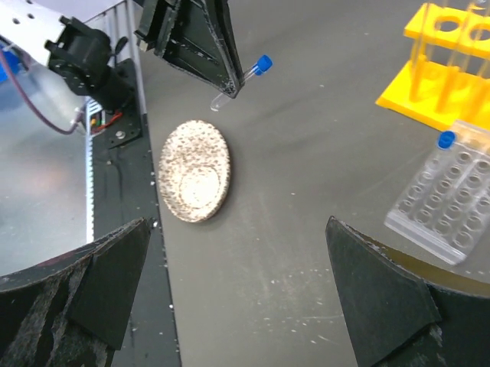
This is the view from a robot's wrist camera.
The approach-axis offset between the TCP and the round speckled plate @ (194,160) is 23.7 cm.
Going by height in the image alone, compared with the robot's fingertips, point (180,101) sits higher.
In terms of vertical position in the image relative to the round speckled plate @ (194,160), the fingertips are further down.
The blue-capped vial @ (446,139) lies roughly 22.5 cm from the fingertips.
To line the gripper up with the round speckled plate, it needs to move 7.0 cm to the left.
